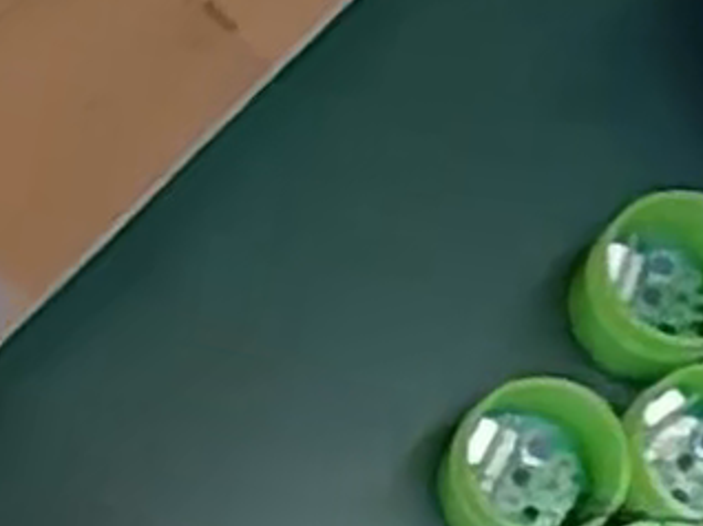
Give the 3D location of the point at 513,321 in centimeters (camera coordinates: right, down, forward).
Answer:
(3.2, 1.2, 33.7)

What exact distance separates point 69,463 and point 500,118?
11.2 centimetres

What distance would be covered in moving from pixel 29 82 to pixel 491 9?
0.706m

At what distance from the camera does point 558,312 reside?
13.26 inches

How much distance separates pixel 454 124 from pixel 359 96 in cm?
2.0

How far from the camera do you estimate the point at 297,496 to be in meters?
0.323

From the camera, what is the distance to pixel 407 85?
0.349 meters

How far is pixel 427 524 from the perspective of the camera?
325 mm

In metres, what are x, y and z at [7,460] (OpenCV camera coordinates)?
(-0.065, 0.037, 0.316)

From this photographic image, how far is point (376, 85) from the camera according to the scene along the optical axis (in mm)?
348

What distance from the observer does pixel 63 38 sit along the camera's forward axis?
3.300ft

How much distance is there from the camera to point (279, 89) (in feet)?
1.129

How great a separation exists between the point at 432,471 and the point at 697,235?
0.218 ft

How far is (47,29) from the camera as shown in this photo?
100.5 centimetres

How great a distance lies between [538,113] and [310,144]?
1.85 inches

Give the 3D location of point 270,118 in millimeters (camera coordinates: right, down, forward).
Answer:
(-16, -29, 343)

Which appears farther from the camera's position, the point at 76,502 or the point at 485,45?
the point at 485,45

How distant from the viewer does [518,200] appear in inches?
13.53

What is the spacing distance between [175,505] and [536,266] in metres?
0.086
